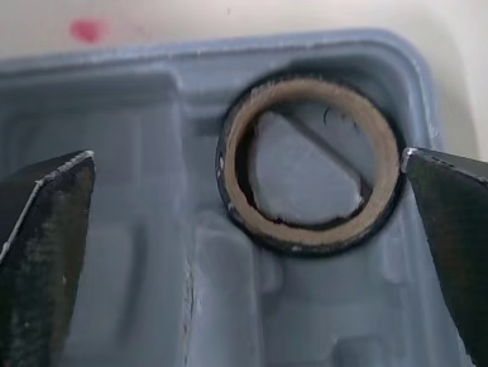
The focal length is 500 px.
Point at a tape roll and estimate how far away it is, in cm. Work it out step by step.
Position in the image: (293, 238)
Edge pixels: (216, 165), (398, 165)
Apparent size = 398 - 216 = 182 px
True size: about 4.2 cm
Distance = focal length * true size / apparent size = 500 * 4.2 / 182 = 11.5 cm
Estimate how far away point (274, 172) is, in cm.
11.9
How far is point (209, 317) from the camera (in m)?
0.114
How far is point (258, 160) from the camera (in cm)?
12.0
